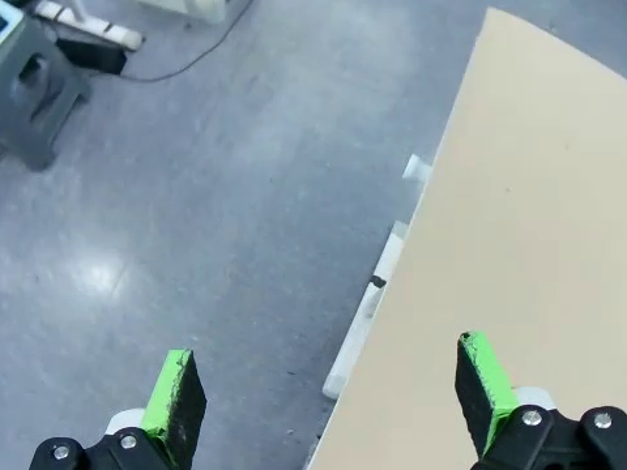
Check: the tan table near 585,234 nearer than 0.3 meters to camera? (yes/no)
no
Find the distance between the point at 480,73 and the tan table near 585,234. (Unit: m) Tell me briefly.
Looks like 0.20 meters.
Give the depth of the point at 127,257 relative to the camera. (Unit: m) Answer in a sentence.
I'd estimate 1.36 meters.
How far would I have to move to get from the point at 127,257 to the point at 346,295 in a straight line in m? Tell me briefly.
About 0.67 meters apart.
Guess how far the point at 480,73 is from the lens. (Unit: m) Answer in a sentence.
I'd estimate 0.46 meters.
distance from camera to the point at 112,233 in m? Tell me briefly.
Roughly 1.38 meters.
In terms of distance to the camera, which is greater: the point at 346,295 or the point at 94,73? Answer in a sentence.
I think the point at 94,73.
